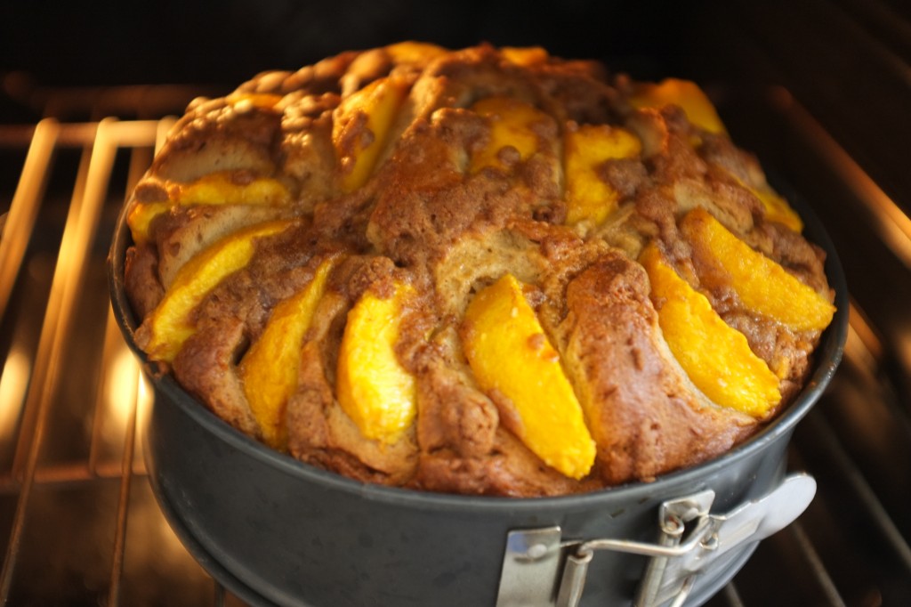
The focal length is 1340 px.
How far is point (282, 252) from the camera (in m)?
0.429
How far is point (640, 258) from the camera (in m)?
0.432
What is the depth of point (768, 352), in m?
0.425
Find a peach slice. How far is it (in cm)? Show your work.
Pixel: (527, 376)
Edge pixels: (481, 291), (579, 477)
Size in pixels = √((579 − 481)² + (477 − 291)²) = 210 px
True size ≈ 6.2 cm
Distance = focal length × true size ÷ size in pixels = 1340 × 6.2 ÷ 210 = 39.6 cm
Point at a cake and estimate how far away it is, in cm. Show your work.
Pixel: (475, 271)
Edge pixels: (130, 228), (830, 310)
Size in pixels = √((830 − 130)² + (310 − 228)²) = 705 px
True size ≈ 22.4 cm
Distance = focal length × true size ÷ size in pixels = 1340 × 22.4 ÷ 705 = 42.6 cm
